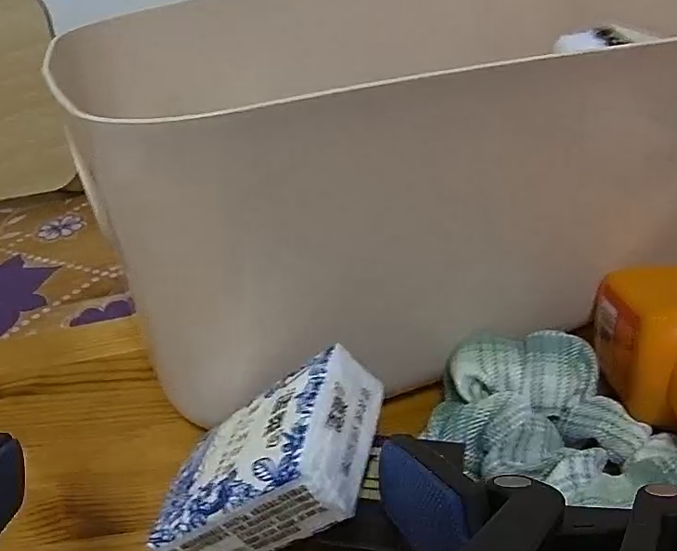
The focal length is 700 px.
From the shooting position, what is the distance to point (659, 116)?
8.67 inches

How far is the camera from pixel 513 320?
0.242 m

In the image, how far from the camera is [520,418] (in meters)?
0.205

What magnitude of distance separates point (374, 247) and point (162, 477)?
0.105 meters

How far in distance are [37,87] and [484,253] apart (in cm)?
29.2

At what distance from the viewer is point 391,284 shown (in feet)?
0.685

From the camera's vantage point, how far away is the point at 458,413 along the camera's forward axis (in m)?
0.206

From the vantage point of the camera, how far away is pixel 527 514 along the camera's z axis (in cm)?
9.4

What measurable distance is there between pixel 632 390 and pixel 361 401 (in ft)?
0.317

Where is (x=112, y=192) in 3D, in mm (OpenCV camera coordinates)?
(-60, -23, 179)

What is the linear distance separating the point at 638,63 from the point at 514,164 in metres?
0.056

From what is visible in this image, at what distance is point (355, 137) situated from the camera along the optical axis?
0.175 meters

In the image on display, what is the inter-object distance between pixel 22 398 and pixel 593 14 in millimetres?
363

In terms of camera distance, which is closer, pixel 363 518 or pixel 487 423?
pixel 363 518

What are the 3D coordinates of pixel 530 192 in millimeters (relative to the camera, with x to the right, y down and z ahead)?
(60, -25, 210)

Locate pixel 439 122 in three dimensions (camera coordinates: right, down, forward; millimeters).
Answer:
(28, -40, 182)

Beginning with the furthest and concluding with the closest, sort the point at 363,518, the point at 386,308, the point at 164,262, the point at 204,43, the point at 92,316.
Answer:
the point at 204,43 > the point at 92,316 > the point at 386,308 > the point at 164,262 > the point at 363,518

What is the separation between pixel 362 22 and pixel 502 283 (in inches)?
8.30

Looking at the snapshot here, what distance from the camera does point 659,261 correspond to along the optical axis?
270 millimetres

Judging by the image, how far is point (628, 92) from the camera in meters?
0.206

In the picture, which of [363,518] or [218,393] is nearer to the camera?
[363,518]

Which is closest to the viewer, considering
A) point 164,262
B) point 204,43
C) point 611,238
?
point 164,262

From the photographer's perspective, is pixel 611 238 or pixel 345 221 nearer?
pixel 345 221
